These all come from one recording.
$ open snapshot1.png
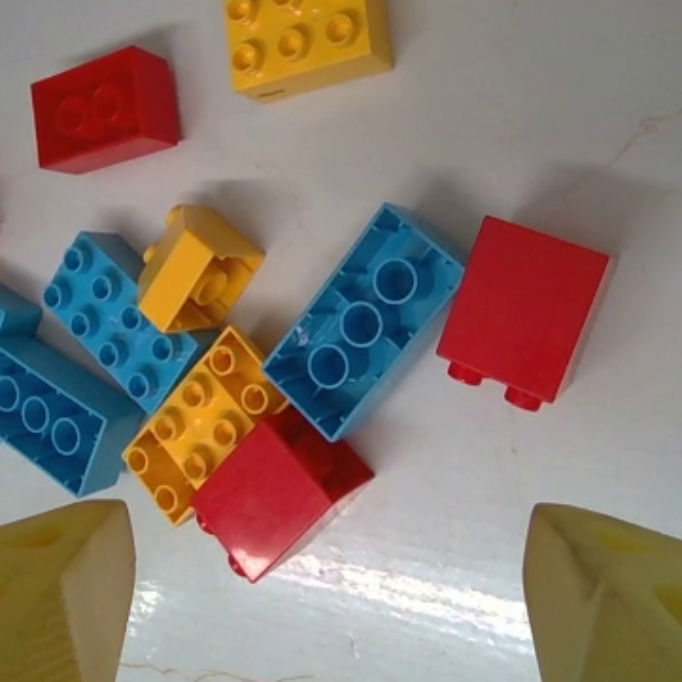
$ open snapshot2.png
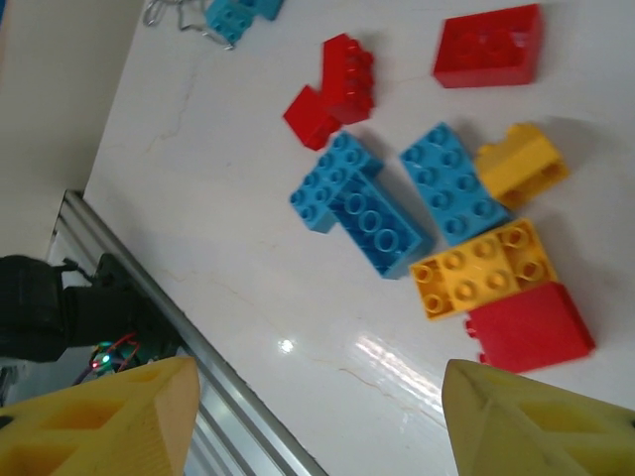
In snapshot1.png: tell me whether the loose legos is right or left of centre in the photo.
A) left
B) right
A) left
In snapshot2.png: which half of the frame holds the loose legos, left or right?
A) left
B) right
B) right
